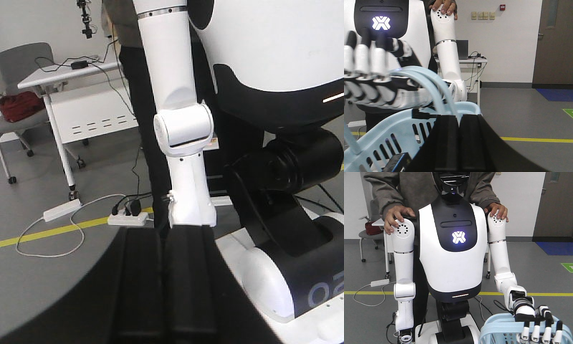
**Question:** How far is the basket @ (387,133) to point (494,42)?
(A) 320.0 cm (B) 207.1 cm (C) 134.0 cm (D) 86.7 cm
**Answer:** A

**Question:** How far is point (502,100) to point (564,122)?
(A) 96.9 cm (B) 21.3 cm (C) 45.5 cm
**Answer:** A

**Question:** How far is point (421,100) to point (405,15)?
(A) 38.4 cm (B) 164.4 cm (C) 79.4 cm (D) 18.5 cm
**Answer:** A

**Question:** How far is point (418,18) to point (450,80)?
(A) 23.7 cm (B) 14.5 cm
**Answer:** A

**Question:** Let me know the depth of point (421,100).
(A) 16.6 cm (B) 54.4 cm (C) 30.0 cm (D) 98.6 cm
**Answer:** C

